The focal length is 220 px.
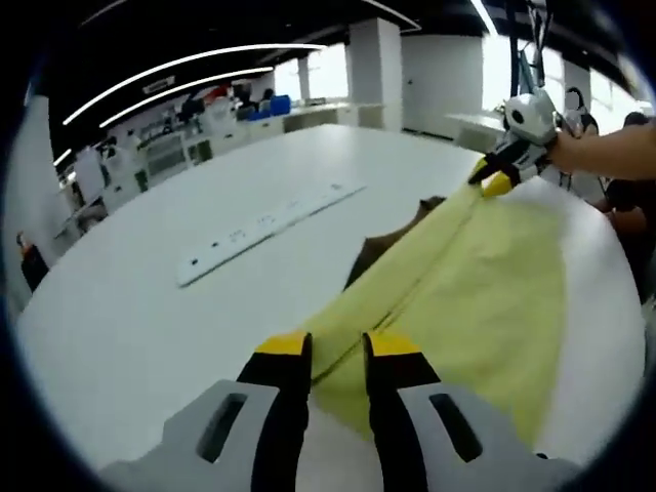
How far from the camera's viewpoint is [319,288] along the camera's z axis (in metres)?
0.178

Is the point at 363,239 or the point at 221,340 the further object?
the point at 363,239

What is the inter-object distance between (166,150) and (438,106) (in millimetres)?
4631

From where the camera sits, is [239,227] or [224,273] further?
[239,227]

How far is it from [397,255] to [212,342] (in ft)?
0.548

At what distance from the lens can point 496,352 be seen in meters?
0.107

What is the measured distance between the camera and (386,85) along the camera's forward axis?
125.08 inches

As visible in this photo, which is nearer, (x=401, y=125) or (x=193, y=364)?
(x=193, y=364)

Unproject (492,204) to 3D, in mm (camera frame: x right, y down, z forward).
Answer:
(217, -52, 245)

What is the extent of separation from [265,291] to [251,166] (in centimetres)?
39.2

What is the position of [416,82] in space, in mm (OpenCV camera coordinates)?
(1695, -3385, 3487)

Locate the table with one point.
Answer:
(133, 308)

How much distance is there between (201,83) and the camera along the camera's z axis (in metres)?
4.028

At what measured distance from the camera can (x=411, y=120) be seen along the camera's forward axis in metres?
4.096

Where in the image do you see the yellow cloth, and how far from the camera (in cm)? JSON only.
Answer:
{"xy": [482, 287], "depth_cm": 15.4}

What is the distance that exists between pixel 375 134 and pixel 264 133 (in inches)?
67.08

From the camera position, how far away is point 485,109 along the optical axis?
9.368 ft

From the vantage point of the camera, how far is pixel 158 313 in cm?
15.5

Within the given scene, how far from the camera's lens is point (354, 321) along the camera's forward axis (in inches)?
5.34
